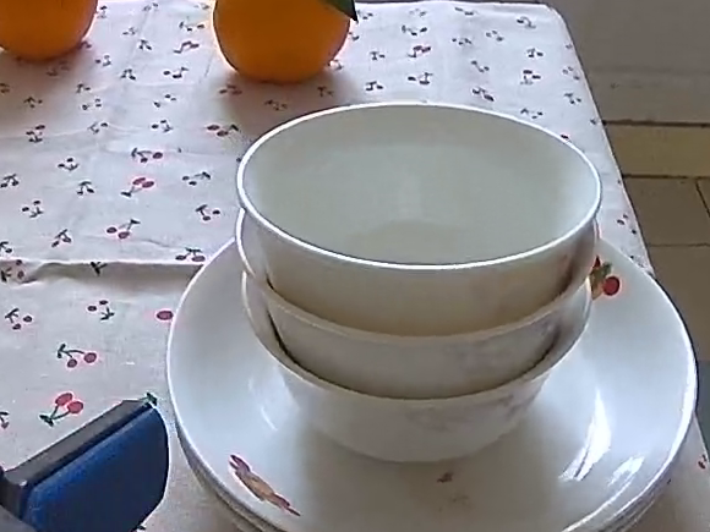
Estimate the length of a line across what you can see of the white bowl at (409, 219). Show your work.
Physical size ≈ 10.2 cm
Opposite edges: (244, 219), (594, 219)
Size in pixels = 594 - 244 = 350 px
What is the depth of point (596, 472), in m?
0.293
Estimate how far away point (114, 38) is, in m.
0.573
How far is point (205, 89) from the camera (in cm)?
52.9
